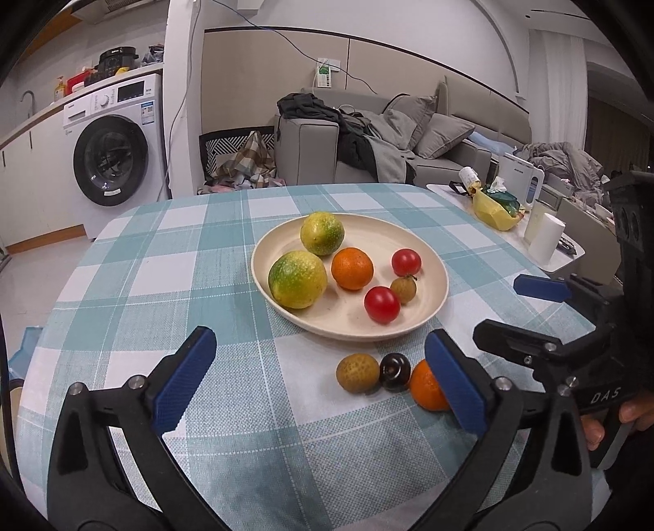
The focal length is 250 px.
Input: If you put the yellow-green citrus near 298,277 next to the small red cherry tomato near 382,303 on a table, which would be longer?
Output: the yellow-green citrus
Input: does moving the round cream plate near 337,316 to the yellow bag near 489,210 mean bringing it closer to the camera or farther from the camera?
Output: farther
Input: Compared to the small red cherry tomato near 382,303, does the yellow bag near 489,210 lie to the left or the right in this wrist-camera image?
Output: right
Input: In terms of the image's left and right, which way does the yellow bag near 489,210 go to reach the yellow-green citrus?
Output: left
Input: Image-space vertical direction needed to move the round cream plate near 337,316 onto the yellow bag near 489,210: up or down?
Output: up
